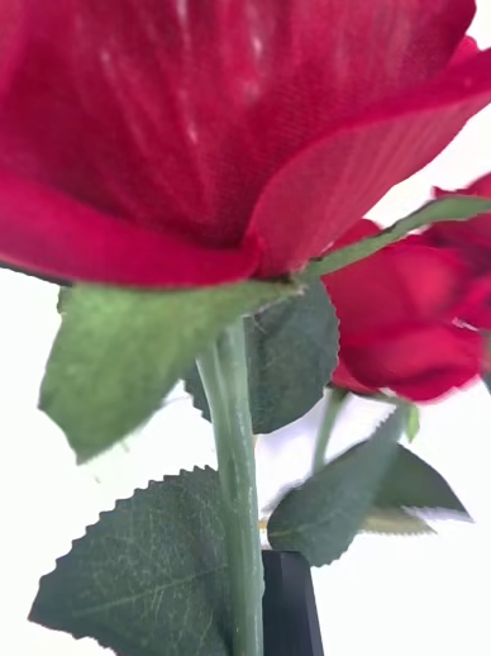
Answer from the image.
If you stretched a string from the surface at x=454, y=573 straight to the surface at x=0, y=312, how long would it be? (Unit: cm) 25.6 cm
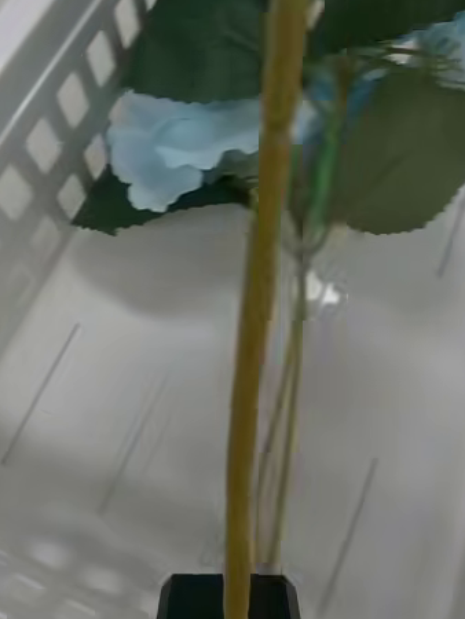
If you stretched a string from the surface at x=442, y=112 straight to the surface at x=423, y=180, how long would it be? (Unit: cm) 3.3 cm
